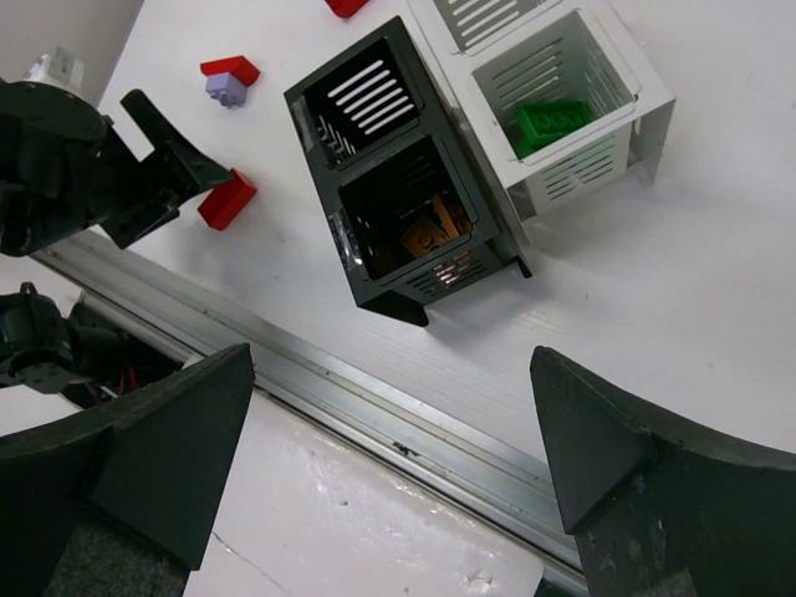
If the image were flipped horizontally, which would be further left, the red lego at 228,198 or the green lego at 545,123?
the green lego
Shifting my gaze from the green lego at 545,123 to the red lego at 228,198 in this shot, do my eyes move right or left?
left
